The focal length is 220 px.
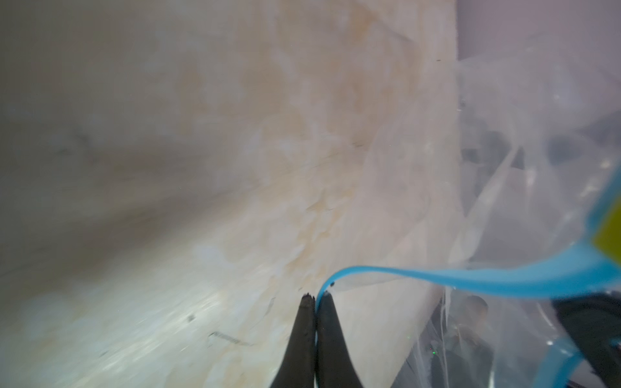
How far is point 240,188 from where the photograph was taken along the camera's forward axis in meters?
0.143

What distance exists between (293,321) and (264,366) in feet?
0.113

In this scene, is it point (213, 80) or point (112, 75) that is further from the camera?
point (213, 80)

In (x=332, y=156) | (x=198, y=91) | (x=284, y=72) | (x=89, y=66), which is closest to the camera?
(x=89, y=66)

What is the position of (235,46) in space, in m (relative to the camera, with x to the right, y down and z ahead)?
(-0.050, -0.082, 0.137)

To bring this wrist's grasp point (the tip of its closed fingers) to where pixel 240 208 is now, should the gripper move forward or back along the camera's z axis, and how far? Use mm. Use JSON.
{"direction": "forward", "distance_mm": 50}

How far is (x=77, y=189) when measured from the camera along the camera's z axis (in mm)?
95

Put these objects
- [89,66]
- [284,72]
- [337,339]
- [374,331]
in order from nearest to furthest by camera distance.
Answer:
[337,339], [89,66], [284,72], [374,331]

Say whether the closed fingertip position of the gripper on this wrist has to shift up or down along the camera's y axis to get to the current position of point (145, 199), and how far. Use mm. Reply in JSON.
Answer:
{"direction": "up", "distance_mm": 44}

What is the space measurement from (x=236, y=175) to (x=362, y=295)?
19.2cm

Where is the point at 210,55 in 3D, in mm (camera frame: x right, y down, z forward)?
(-61, -71, 127)

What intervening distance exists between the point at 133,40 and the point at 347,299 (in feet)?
0.814

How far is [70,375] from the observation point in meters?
0.097

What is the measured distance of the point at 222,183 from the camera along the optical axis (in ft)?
0.445

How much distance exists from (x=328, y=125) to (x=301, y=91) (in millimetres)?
37

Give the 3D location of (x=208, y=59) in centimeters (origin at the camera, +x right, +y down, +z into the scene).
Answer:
(-6.2, -6.9, 12.7)

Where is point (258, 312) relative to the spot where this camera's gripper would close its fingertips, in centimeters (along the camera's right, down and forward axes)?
(-3.9, 3.6, 6.4)

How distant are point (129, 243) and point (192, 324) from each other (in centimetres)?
5.8

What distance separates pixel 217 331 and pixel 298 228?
8.3 cm

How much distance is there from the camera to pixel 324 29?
0.609ft

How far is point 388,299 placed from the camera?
286mm

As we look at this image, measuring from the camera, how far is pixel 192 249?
0.416ft

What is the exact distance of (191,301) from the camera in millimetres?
128

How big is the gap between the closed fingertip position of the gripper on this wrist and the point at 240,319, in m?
0.083

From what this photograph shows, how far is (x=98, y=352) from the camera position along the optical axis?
0.102 metres

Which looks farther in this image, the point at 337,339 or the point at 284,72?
the point at 284,72

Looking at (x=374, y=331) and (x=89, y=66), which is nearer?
(x=89, y=66)
